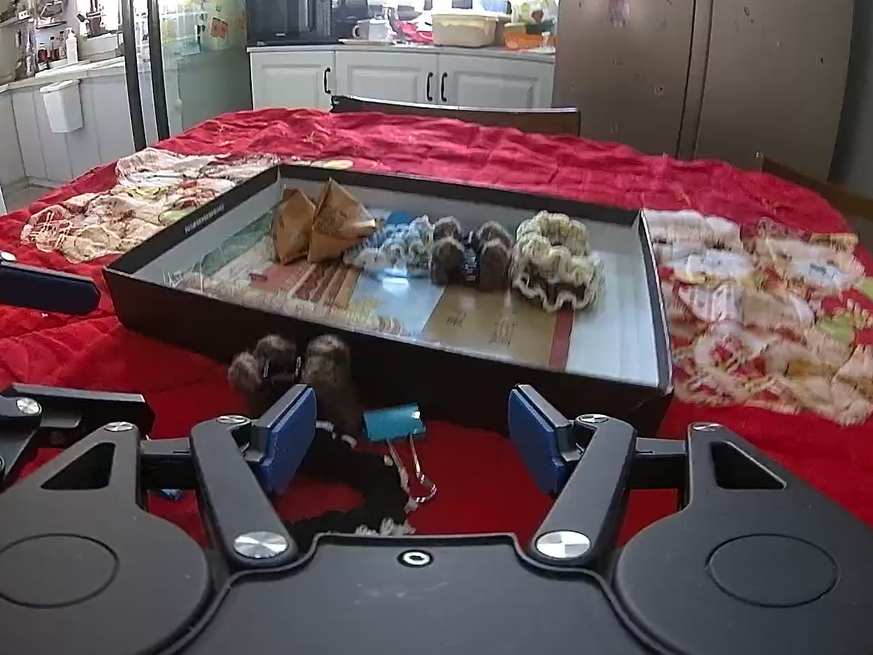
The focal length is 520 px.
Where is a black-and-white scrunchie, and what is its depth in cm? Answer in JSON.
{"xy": [362, 485], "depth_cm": 19.2}
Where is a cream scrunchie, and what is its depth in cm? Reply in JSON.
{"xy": [555, 259], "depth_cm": 30.0}
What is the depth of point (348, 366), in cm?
22.0
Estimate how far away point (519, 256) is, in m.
0.32
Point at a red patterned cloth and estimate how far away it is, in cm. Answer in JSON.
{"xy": [832, 458], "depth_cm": 18.9}
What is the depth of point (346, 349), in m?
0.22
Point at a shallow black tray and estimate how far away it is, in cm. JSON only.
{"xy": [390, 348], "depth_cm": 22.3}
